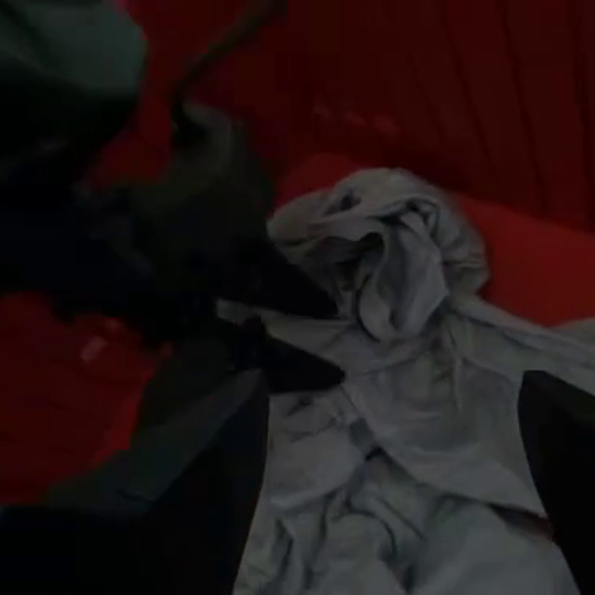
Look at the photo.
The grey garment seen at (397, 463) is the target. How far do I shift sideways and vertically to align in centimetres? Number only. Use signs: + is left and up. -1.9, -13.4
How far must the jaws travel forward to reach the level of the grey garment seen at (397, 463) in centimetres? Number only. 15.3
